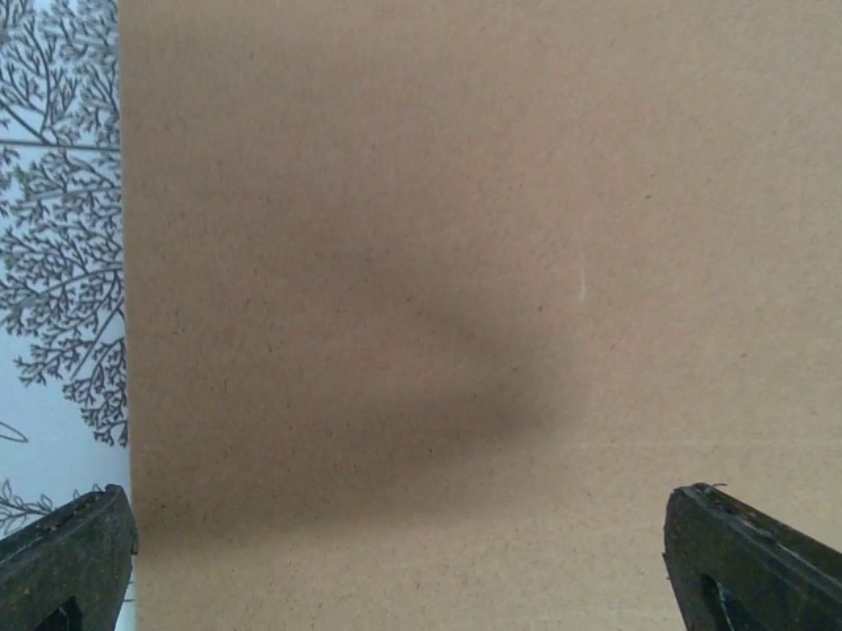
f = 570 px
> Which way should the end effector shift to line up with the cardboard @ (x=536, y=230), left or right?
Right
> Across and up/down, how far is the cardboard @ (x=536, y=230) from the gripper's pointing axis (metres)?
Right: 0.03m, then up: 0.04m
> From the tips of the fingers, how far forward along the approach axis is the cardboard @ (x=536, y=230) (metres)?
Roughly 0.05m
